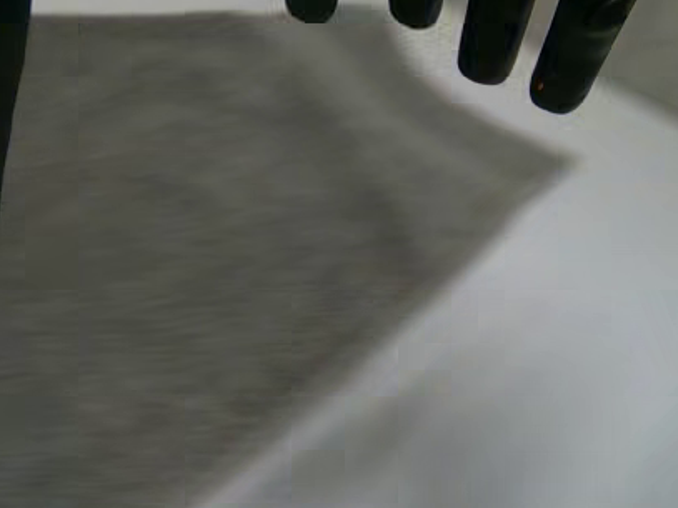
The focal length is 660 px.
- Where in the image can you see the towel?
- 175,280
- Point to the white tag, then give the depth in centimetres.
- No white tag in view, so I can't say.
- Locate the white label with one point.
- I can't see the white label here.
